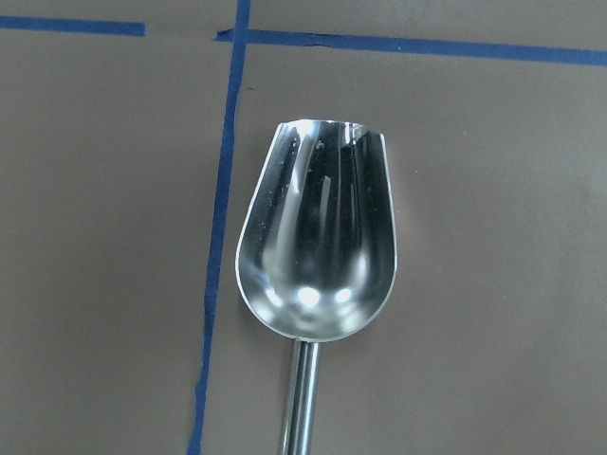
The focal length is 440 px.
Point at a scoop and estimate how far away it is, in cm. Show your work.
Location: (317, 250)
Opposite edges: (239, 287), (391, 287)
Span in the image = 391 - 239 = 152 px
Actual span ≈ 9.6 cm
Depth = focal length * actual span / span in the image = 440 * 9.6 / 152 = 27.8 cm
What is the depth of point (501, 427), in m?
0.297
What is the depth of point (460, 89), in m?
0.303
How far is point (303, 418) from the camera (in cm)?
30.9
